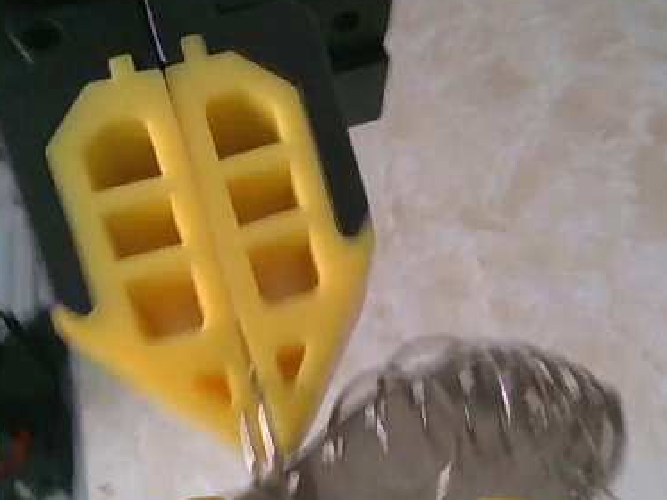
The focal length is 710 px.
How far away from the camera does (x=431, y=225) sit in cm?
52.7

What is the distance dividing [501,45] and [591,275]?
25.2cm

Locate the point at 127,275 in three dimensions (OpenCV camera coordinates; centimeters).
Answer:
(-3.1, 0.4, 10.7)

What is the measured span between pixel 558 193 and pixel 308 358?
0.42 m

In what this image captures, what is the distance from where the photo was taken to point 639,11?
0.56 m

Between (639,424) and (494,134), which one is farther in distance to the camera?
(494,134)

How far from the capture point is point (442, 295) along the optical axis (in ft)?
1.60

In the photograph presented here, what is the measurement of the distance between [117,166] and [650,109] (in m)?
0.47

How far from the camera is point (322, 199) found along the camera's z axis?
0.368ft

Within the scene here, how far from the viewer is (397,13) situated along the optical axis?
0.70m

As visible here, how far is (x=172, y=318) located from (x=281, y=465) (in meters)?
0.03

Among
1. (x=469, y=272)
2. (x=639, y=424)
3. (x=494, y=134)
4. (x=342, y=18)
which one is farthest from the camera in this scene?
(x=494, y=134)

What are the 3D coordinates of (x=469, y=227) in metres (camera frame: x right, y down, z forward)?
(0.099, -0.016, 0.510)

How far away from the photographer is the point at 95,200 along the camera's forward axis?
0.353 feet

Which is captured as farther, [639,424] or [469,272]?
[469,272]

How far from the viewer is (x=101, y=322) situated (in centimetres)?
10.6

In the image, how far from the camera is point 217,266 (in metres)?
0.11

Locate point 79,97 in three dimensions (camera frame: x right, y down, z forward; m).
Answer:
(-0.039, -0.023, 0.109)

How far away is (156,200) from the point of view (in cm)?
10.9

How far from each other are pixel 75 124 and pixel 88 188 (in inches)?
0.40

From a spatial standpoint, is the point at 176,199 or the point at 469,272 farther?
the point at 469,272

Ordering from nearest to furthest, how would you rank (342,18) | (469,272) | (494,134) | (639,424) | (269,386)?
1. (269,386)
2. (342,18)
3. (639,424)
4. (469,272)
5. (494,134)

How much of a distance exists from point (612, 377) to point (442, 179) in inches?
8.21
